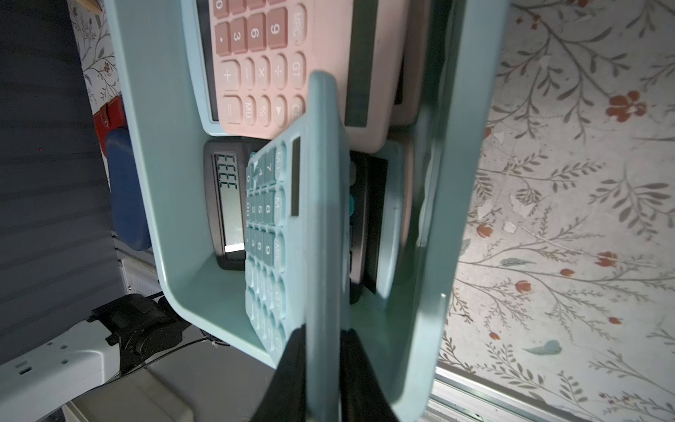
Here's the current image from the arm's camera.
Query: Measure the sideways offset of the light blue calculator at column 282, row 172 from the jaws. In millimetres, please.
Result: 25mm left
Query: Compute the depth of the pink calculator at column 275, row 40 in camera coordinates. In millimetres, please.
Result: 141mm
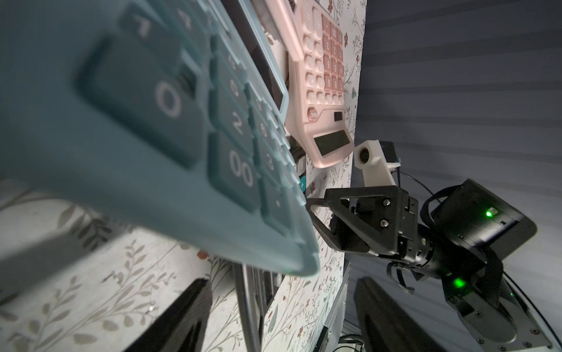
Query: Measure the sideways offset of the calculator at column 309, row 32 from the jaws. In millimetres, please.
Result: 25mm right
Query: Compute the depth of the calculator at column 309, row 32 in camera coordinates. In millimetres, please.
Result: 174mm
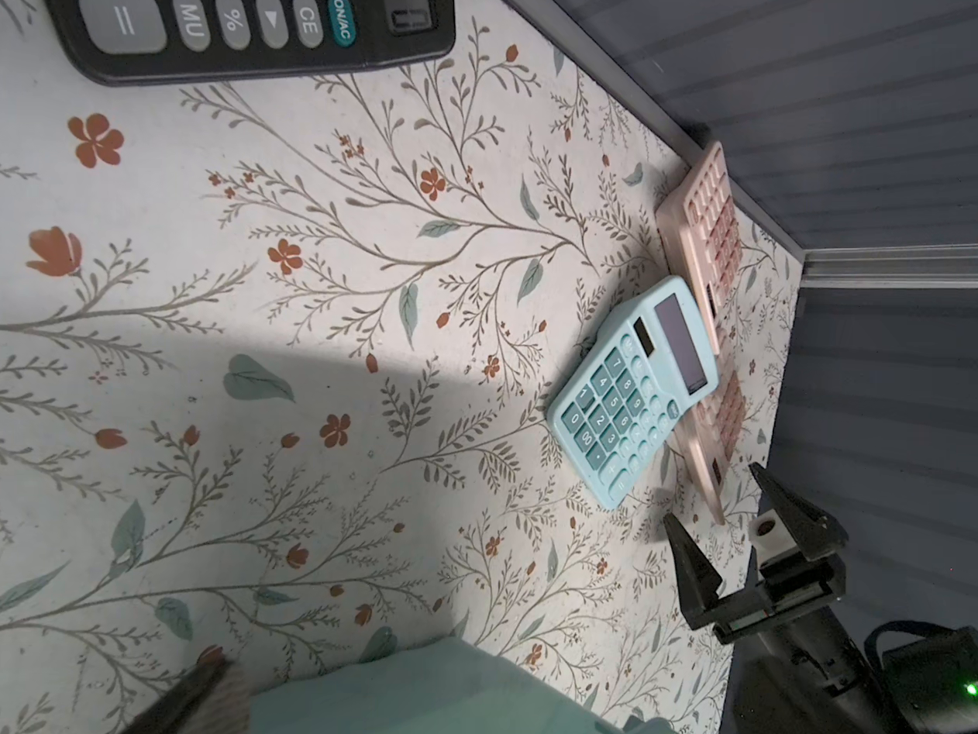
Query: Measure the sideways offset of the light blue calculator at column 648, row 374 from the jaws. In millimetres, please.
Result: 128mm right
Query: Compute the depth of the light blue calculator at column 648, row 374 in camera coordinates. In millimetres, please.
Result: 404mm
